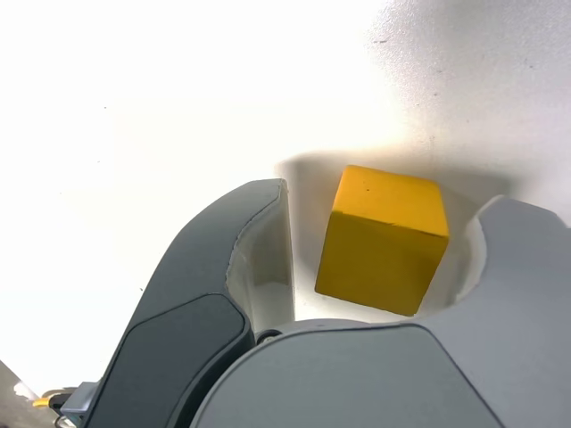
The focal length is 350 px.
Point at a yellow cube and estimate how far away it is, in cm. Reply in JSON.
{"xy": [384, 235], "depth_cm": 12.0}
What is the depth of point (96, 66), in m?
0.159
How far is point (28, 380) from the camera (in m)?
0.387
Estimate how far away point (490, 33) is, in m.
0.113
